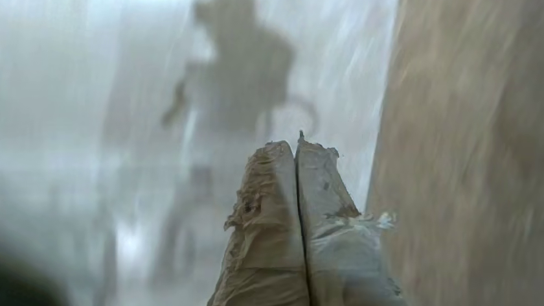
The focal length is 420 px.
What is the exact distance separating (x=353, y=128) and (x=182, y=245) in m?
0.308

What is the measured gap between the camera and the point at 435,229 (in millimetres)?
485

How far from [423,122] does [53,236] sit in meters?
0.519

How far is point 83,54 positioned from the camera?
1.615 feet

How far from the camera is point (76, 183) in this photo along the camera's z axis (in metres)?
0.549

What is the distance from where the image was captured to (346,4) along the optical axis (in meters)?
0.541

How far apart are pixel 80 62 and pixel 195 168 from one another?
197 mm

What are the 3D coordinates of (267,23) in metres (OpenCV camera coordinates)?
(-0.006, -0.160, 0.527)

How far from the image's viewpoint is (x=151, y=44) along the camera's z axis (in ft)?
1.658

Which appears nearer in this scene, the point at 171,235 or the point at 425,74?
the point at 425,74

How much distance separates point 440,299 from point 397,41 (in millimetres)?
324

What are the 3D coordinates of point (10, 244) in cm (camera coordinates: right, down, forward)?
(-37.2, 13.0, 56.4)

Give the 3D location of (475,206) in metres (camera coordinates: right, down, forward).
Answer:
(0.200, 0.053, 0.414)

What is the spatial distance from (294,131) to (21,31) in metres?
0.356

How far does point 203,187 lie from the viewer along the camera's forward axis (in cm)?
59.0

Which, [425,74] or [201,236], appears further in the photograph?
[201,236]

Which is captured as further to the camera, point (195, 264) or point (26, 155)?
point (195, 264)

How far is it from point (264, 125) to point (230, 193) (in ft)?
0.371

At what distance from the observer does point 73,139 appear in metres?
0.526

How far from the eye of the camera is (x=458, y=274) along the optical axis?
0.442m

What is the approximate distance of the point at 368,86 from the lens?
1.932 feet
